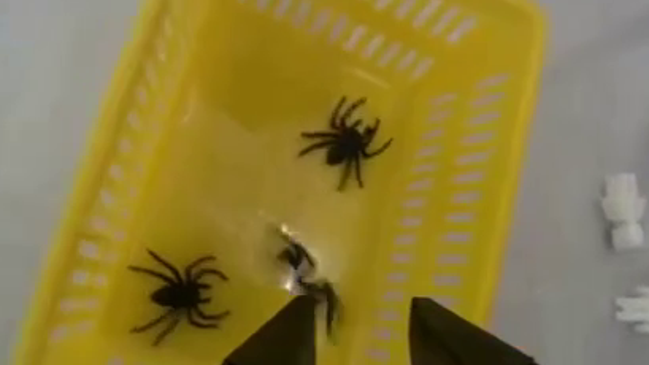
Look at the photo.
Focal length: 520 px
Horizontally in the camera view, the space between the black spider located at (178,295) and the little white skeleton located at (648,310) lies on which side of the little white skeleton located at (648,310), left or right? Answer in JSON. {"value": "left"}
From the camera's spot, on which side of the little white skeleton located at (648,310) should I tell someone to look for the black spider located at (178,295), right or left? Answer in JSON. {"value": "left"}
